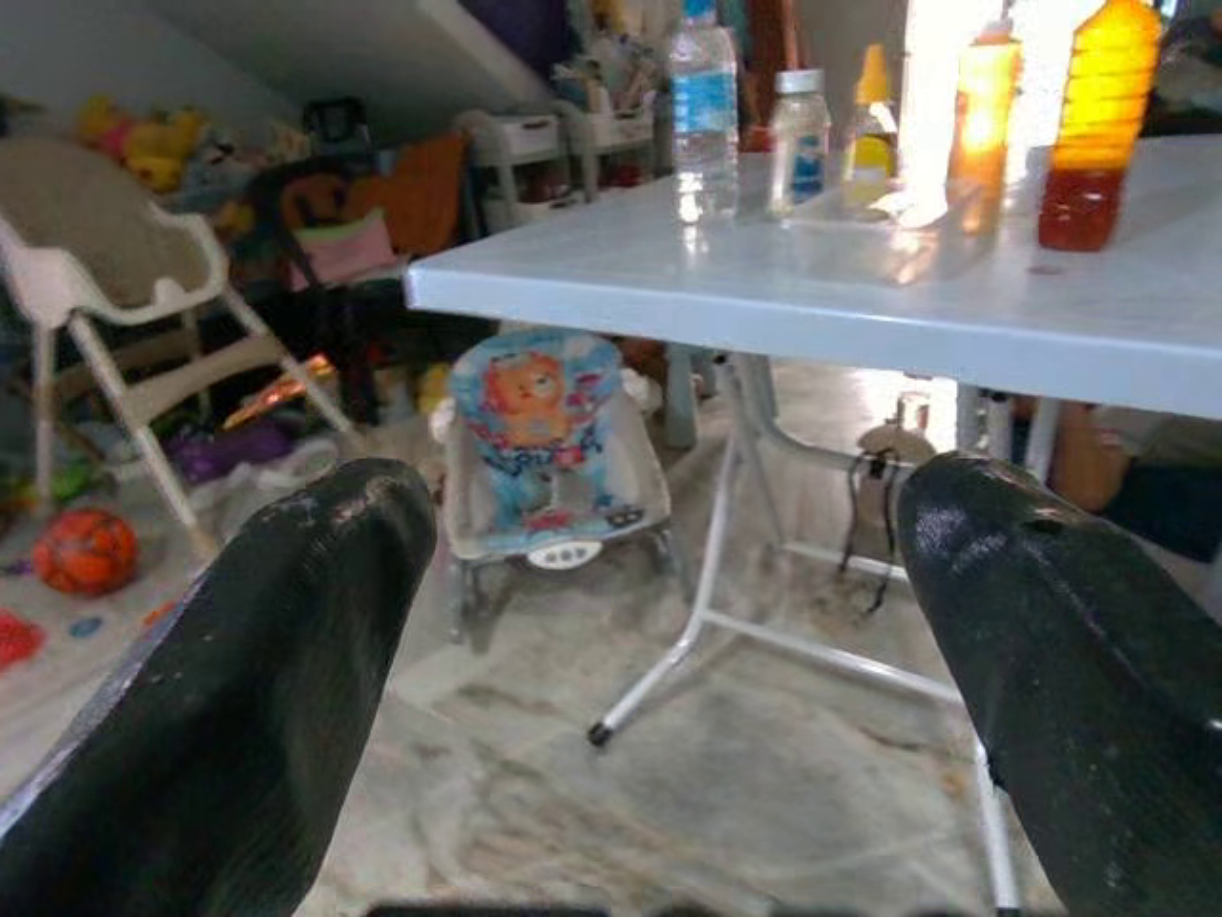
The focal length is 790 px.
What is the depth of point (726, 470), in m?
1.093
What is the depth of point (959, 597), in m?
0.087
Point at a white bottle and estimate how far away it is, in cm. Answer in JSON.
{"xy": [701, 56], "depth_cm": 78.4}
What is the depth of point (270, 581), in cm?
6.7
